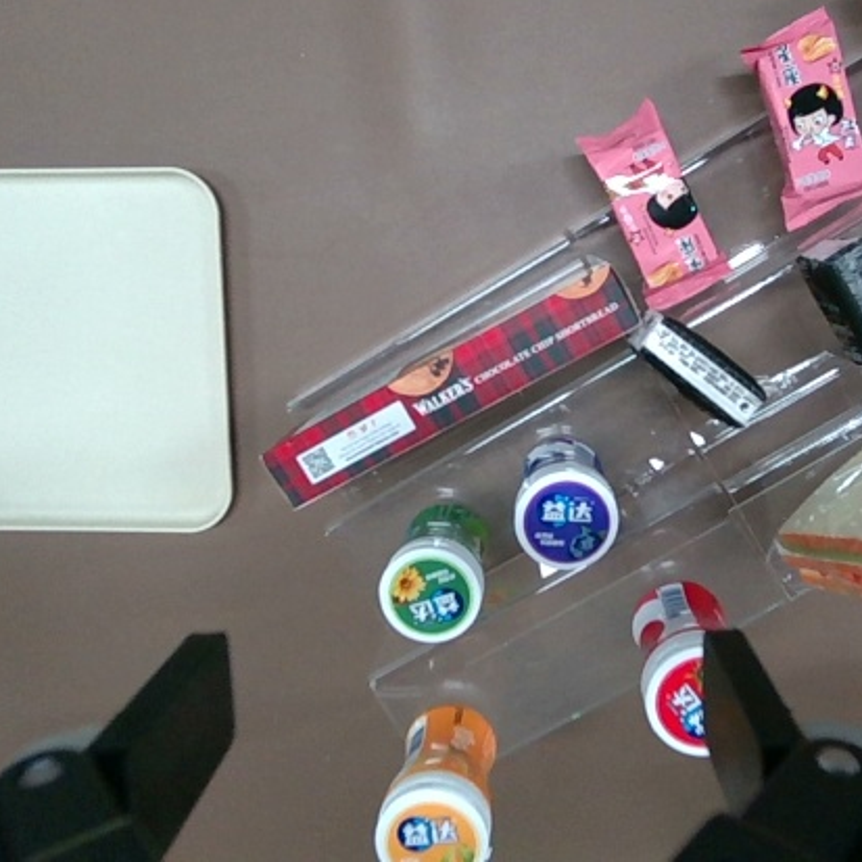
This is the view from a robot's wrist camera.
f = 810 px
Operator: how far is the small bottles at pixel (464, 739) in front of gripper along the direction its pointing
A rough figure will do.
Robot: 25 cm
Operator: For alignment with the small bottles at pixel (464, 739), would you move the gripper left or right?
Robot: left
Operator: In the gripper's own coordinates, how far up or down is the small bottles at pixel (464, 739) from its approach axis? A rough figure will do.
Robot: down 18 cm
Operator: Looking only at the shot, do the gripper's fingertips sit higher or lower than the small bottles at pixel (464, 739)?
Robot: higher
